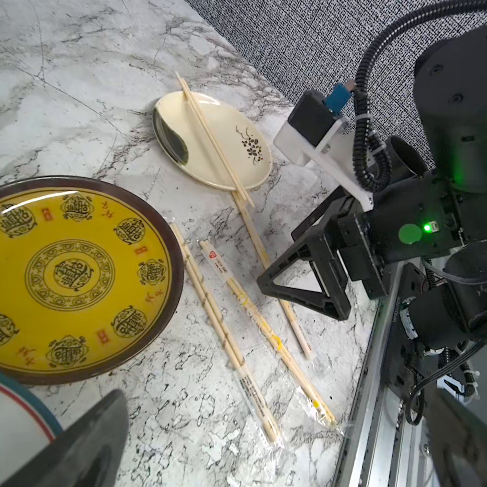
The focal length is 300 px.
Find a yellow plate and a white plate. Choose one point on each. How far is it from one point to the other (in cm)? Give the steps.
Yellow plate: pixel (51, 268), depth ≈ 21.0 cm
White plate: pixel (242, 143), depth ≈ 39.9 cm
Difference across the image ≈ 17.8 cm
Depth difference = 39.9 - 21.0 = 18.9 cm
Distance = sqrt(difference across the image^2 + depth difference^2) = sqrt(17.8^2 + 18.9^2) = 26.0 cm
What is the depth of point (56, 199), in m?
0.23
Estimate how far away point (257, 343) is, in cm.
26.4
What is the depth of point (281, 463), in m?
0.23
